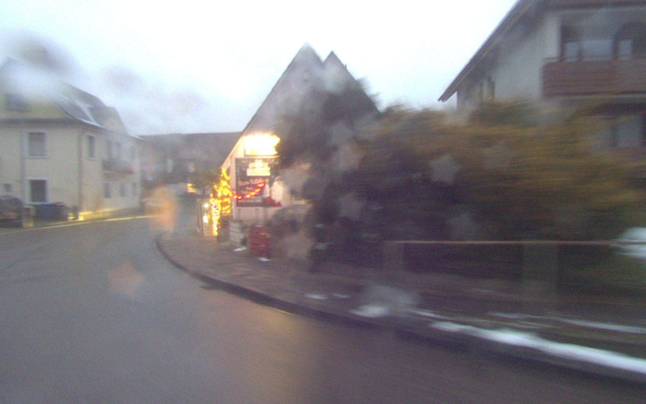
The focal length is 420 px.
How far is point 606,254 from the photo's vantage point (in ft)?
18.4

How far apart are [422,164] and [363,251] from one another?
7.50 ft

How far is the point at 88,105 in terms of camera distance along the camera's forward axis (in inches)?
1364

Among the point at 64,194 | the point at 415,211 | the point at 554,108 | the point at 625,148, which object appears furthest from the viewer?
the point at 64,194

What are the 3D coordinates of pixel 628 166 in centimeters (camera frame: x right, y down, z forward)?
(389, -44, 535)

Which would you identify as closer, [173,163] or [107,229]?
[107,229]

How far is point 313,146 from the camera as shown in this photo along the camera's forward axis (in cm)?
767

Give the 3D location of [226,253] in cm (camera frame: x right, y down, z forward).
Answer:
(-268, 141, 1171)

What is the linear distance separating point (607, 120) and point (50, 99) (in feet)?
109

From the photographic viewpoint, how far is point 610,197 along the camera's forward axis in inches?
206

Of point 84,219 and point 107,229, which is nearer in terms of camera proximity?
point 107,229

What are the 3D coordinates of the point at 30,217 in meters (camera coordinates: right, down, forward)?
(-16.43, 0.83, 23.48)

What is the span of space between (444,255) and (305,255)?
3573 mm

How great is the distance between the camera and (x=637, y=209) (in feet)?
18.0

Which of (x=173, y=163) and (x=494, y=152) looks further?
(x=173, y=163)

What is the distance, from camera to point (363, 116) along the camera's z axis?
753 centimetres

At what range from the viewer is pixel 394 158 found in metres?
6.88

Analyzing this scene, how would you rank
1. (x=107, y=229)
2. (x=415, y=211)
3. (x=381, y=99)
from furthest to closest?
(x=107, y=229), (x=381, y=99), (x=415, y=211)

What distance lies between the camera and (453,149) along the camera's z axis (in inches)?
241

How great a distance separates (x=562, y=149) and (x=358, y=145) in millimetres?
3133

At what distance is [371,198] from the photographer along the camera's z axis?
8673 millimetres

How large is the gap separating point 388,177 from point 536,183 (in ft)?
7.55

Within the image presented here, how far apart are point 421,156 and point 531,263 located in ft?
7.03
